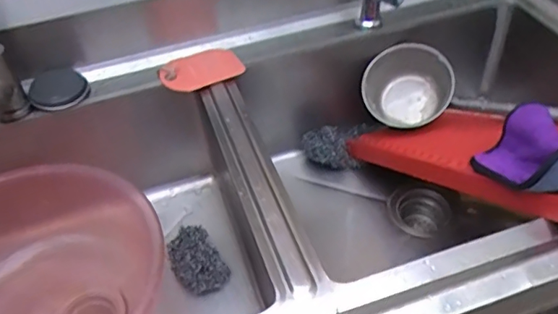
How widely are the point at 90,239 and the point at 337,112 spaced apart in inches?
18.38

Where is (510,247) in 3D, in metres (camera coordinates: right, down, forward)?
(0.237, 0.093, 0.533)

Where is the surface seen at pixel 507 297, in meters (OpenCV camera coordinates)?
(0.216, 0.133, 0.492)

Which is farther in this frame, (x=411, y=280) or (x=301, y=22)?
(x=301, y=22)

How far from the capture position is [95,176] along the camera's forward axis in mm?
793

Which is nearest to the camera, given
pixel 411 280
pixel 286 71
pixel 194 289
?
pixel 411 280

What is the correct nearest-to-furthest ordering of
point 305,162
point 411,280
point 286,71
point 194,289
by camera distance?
point 411,280 → point 194,289 → point 286,71 → point 305,162

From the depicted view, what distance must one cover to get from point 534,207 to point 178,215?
536 millimetres

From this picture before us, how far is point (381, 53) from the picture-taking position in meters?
0.867

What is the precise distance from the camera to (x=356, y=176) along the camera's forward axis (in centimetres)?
91.5

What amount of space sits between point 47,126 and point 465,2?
70.1 centimetres

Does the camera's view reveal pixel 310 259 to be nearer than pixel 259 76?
Yes

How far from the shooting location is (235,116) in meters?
0.697

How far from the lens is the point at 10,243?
834 millimetres

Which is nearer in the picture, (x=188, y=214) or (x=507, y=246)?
(x=507, y=246)

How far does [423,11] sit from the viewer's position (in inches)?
33.89

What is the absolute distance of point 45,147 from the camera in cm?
78.5

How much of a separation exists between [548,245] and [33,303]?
0.703 m

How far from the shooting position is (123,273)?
834 millimetres

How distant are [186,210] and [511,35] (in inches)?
24.97

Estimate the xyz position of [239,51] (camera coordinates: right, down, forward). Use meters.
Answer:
(-0.062, -0.167, 0.820)

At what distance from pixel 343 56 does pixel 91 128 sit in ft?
1.351

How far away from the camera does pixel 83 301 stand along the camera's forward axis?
774mm
